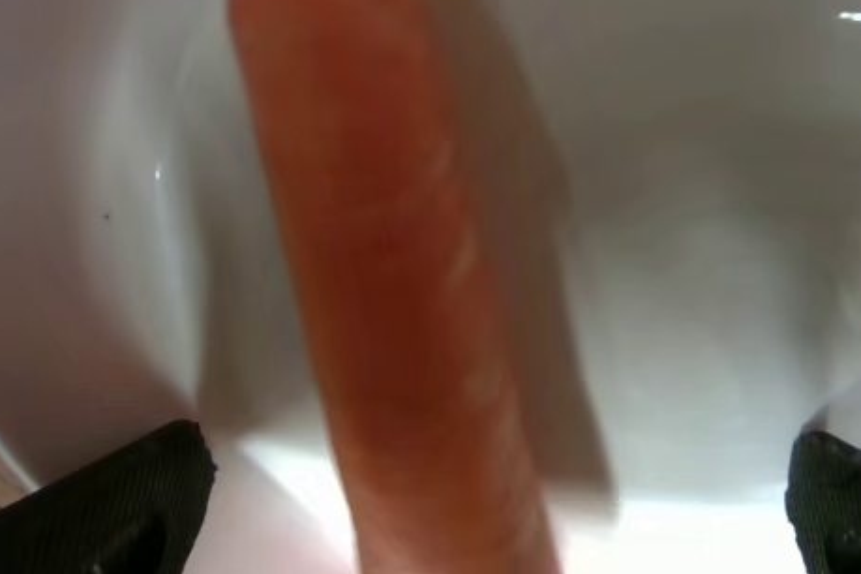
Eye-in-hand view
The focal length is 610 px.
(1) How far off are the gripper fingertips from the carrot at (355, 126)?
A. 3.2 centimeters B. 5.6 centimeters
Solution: B
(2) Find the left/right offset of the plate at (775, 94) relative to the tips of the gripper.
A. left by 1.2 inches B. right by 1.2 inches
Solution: B
